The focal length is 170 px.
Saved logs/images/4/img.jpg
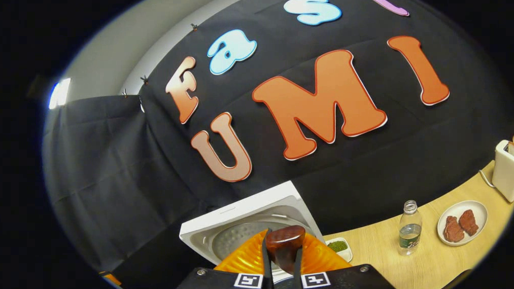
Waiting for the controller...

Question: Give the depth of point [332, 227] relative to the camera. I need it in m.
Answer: I'd say 0.536 m.

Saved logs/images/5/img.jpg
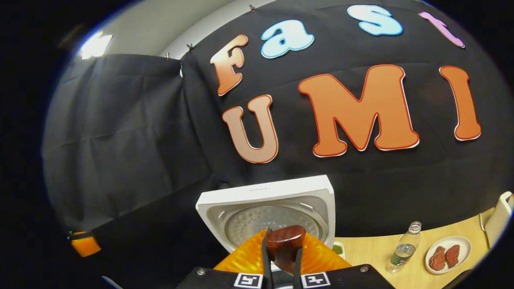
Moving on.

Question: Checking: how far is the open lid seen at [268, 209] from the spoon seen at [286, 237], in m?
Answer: About 0.151 m apart.

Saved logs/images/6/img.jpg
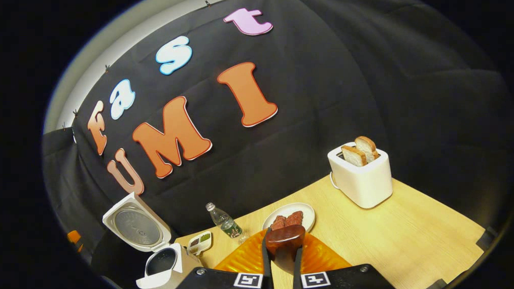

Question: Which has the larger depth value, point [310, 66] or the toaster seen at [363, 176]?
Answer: That would be point [310, 66].

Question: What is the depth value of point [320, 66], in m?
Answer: 0.608 m from the camera.

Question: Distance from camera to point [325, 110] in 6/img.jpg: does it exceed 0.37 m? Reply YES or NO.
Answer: YES

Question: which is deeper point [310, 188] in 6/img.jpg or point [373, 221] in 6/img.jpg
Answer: Probably point [310, 188] in 6/img.jpg.

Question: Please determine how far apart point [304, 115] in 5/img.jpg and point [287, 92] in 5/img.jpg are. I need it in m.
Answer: approx 0.116 m

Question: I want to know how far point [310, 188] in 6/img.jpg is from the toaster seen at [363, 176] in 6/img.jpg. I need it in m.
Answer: About 0.349 m, straight-line.

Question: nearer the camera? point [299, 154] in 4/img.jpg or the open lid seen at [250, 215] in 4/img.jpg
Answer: Closer: the open lid seen at [250, 215] in 4/img.jpg

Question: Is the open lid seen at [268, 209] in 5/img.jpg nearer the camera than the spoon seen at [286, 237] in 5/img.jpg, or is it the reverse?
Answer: The spoon sits closer.

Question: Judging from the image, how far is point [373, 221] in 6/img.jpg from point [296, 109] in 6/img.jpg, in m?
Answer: It's about 0.547 m.

